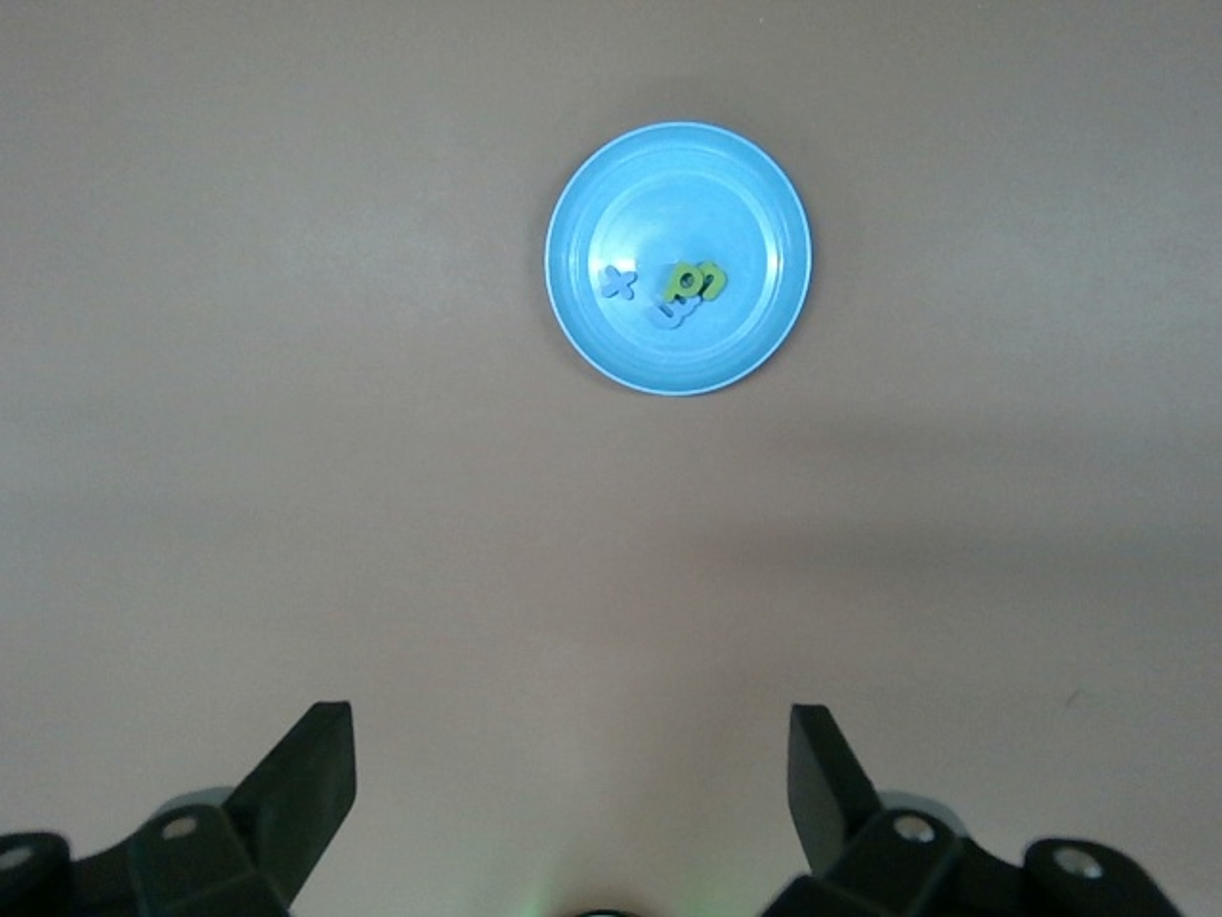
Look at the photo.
range to the blue plate at column 680, row 253: 57.2 centimetres.
true width of the blue plate at column 680, row 253: 19.8 centimetres.
